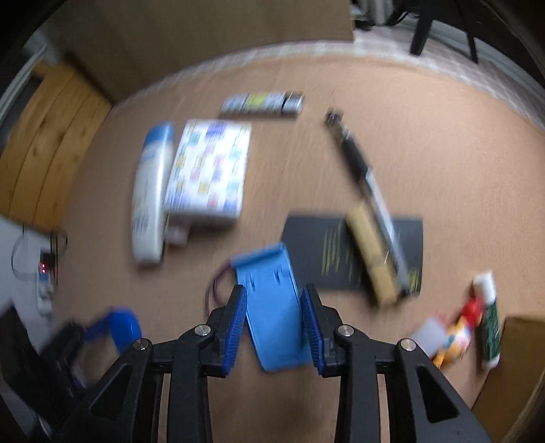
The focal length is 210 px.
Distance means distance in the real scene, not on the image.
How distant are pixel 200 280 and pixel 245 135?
0.116 meters

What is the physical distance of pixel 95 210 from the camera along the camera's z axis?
0.243m

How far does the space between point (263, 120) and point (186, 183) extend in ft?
0.308

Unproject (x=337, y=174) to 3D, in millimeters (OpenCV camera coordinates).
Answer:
(45, -43, 138)

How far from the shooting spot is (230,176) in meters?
0.134

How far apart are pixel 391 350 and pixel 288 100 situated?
0.621 ft

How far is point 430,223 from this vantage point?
0.365 feet

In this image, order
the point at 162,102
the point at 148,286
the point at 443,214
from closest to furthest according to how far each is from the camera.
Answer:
the point at 443,214 < the point at 148,286 < the point at 162,102

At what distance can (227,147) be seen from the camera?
138mm

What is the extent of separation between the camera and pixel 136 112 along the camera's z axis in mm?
273

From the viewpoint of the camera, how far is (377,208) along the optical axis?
11.9cm

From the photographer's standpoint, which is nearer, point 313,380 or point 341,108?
point 313,380

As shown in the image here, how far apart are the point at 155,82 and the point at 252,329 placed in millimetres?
465

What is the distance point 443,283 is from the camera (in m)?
0.100

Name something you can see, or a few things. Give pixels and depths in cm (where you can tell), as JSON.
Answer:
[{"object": "flat blue plastic holder", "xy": [269, 273], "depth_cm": 13.4}, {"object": "cardboard box", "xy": [511, 368]}]

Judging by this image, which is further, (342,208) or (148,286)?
(148,286)

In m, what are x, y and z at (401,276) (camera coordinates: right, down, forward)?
(0.074, 0.024, 0.104)

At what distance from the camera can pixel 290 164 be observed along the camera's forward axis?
0.494ft
